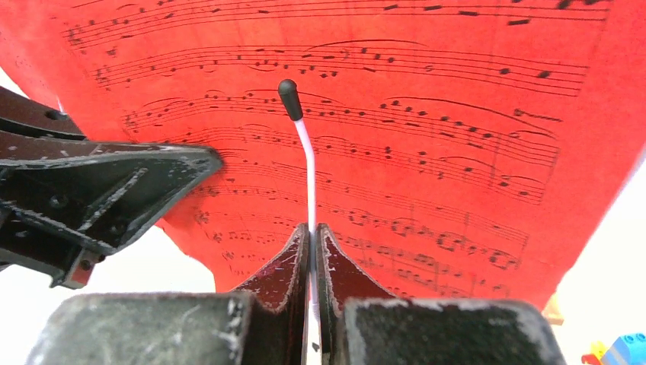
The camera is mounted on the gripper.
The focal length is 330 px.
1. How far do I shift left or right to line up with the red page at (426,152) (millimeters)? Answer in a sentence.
The side-to-side move that centers the gripper on the red page at (426,152) is 49 mm right.
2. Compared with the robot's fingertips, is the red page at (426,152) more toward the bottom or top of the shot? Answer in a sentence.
The red page at (426,152) is nearer the top of the shot than the robot's fingertips.
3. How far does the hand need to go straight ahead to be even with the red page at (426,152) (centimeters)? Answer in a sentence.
The axial distance from the jaws to the red page at (426,152) is 2.1 cm.
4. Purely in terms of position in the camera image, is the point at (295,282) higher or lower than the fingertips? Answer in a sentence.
The point at (295,282) is lower in the camera image.
